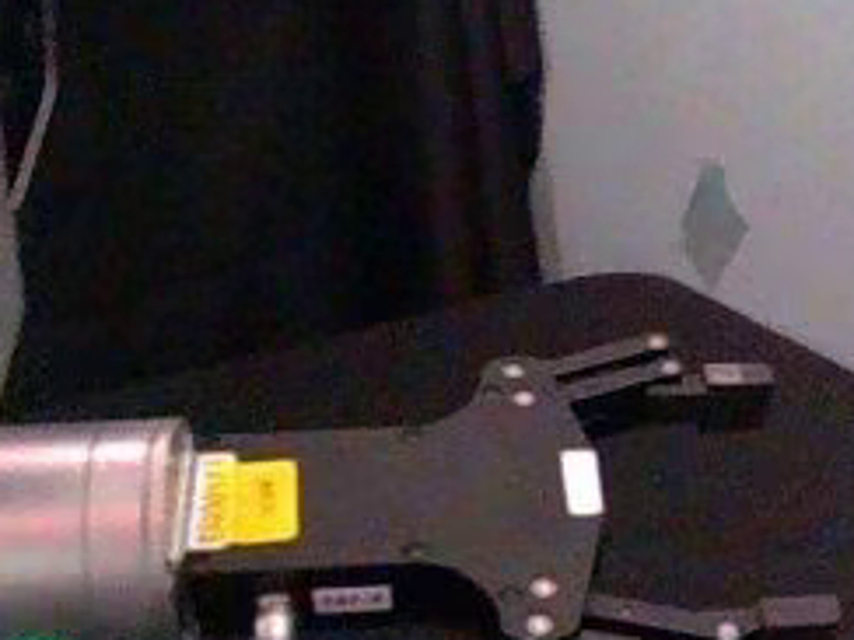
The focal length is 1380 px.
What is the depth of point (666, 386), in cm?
36.1
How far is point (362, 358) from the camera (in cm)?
76.7
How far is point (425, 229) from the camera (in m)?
0.95
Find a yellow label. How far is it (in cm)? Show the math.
Pixel: (243, 501)
Edge pixels: (190, 503), (299, 503)
Size in the image = 299 - 190 = 109 px
Physical size ≈ 2.5 cm
Depth = focal length × physical size / size in the image = 1380 × 2.5 / 109 = 31.7 cm
